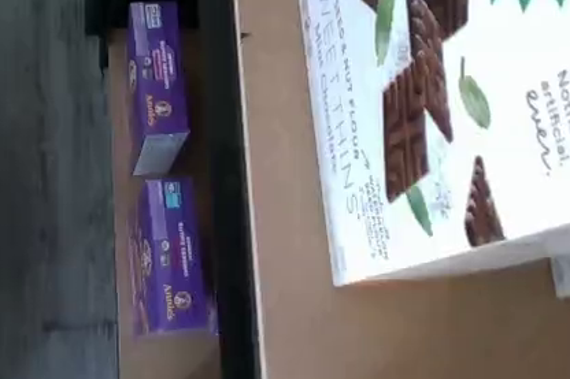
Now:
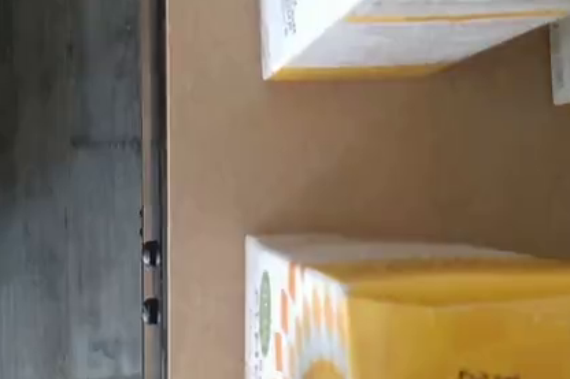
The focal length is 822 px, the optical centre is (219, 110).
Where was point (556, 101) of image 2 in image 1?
[559, 295]
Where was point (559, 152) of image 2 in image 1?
[566, 336]
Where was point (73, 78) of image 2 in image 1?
[45, 264]
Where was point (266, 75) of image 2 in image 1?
[339, 283]
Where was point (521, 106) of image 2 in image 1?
[533, 300]
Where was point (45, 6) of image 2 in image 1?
[19, 194]
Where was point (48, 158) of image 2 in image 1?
[21, 345]
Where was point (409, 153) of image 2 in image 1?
[453, 344]
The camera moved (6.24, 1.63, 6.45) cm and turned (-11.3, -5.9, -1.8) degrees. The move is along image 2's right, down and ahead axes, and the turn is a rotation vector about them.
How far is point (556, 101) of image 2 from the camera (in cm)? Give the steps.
Same point in image 1: (559, 295)
Lens distortion: small
Corrected for the turn = (559, 295) rotated by (11.3, 5.9, 1.8) degrees = (649, 147)
Shift in x = 649 − 556 = 93 px
Pixels from centre = 649 − 219 = 430 px
Depth = (focal length × move right − pixels from centre × move ahead) / shift = (822 × 6.24 − 430 × 6.45) / 93 = (5129.28 − 2773.5) / 93 = 2355.78 / 93 = 25.3 cm
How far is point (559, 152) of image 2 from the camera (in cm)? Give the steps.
Same point in image 1: (566, 336)
Lens distortion: small
Corrected for the turn = (566, 336) rotated by (11.3, 5.9, 1.8) degrees = (651, 187)
Shift in x = 651 − 559 = 92 px
Pixels from centre = 651 − 219 = 432 px
Depth = (focal length × move right − pixels from centre × move ahead) / shift = (822 × 6.24 − 432 × 6.45) / 92 = (5129.28 − 2786.4) / 92 = 2342.88 / 92 = 25.5 cm
